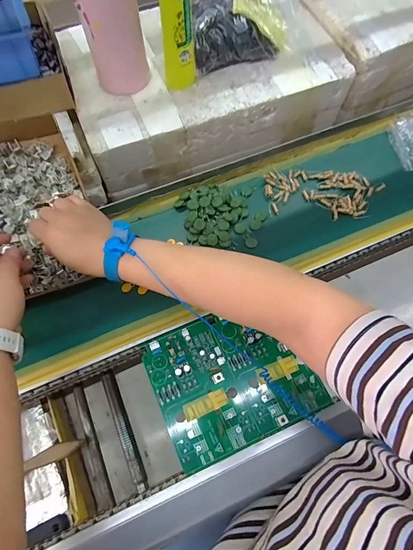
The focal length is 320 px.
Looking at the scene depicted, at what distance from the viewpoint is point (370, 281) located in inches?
22.14

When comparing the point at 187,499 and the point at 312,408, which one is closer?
the point at 187,499

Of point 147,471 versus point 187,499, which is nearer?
point 187,499

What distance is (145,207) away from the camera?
49.3 centimetres

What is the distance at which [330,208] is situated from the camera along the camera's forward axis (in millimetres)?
493

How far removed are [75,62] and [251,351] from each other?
1.780ft

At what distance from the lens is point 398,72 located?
1.985 feet

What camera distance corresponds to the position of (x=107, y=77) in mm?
492

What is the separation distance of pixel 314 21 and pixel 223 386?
24.83 inches

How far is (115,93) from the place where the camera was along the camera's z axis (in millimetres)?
510

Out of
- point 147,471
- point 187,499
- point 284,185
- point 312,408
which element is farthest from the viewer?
point 284,185

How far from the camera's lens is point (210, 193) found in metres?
0.497

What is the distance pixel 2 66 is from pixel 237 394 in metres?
0.524

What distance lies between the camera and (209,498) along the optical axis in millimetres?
344

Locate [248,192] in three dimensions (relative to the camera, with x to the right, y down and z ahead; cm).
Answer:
(6.5, -12.8, 50.9)

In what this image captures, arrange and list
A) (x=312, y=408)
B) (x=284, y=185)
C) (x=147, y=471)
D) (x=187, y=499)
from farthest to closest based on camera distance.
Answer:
1. (x=284, y=185)
2. (x=147, y=471)
3. (x=312, y=408)
4. (x=187, y=499)

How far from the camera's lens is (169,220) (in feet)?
1.828

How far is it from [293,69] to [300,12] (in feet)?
0.398

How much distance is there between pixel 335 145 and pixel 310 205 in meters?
0.128

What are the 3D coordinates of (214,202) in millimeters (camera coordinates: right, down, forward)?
(12, -106, 478)

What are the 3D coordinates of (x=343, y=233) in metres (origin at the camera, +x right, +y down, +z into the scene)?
(0.202, -0.061, 0.481)

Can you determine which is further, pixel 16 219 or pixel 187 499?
pixel 16 219

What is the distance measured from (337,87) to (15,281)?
572 millimetres
